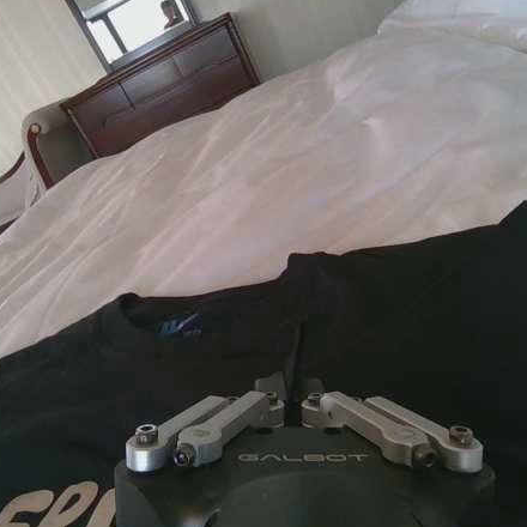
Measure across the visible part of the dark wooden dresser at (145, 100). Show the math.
True size: about 111.3 cm
Edges: (83, 135), (243, 47)
Size in pixels = sqrt((243 - 83)^2 + (135 - 47)^2) = 183 px
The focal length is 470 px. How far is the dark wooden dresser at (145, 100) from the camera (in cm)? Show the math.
Distance from the camera = focal length * true size / size in pixels = 470 * 111.3 / 183 = 285.9 cm
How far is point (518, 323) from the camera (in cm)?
22.0
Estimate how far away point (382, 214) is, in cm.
38.7
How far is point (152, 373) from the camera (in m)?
0.32
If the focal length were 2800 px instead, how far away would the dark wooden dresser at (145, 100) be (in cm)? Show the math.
Distance from the camera = focal length * true size / size in pixels = 2800 * 111.3 / 183 = 1703.0 cm
